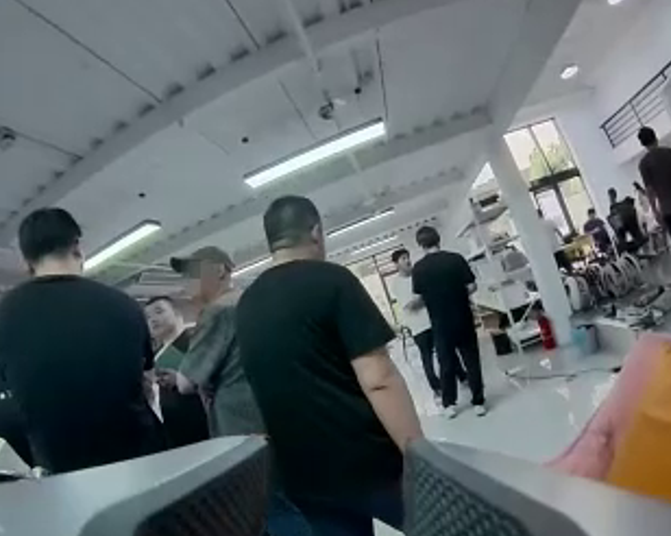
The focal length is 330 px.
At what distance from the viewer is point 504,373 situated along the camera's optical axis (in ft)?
10.956

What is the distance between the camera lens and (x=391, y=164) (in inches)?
156.28

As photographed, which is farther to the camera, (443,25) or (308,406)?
(443,25)

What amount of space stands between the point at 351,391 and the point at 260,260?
14.429 feet

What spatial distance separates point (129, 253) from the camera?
4.261m

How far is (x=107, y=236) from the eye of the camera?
351.8 centimetres

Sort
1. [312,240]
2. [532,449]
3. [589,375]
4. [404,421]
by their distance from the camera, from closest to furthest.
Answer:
[404,421] < [312,240] < [532,449] < [589,375]

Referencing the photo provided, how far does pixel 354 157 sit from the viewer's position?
3502 mm

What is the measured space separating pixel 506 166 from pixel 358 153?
1863mm

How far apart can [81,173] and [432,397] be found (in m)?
3.963

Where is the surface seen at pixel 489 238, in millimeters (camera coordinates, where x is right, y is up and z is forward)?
(2022, 399, 4117)

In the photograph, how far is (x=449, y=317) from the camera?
271.4 centimetres

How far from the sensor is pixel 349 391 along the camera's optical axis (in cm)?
76.3

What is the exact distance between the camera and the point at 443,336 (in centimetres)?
277.8

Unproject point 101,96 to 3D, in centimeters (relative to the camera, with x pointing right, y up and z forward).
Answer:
(-144.4, 107.5, 167.5)

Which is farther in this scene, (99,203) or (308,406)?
(99,203)

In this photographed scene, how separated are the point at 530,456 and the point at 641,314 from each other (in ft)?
5.638

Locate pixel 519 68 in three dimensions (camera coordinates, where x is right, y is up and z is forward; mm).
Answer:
(1650, 1812, 2515)

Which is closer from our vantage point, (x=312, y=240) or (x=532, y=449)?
(x=312, y=240)

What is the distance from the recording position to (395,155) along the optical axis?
367.6 centimetres

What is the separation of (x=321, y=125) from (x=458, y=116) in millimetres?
1699

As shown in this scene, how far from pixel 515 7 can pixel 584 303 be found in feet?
10.672

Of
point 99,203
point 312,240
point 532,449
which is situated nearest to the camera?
point 312,240
